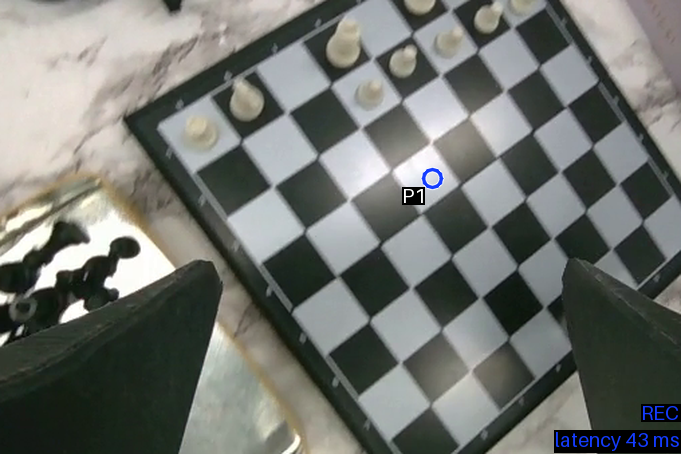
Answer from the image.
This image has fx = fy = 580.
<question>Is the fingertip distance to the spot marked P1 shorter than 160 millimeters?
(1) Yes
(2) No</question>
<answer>(2)</answer>
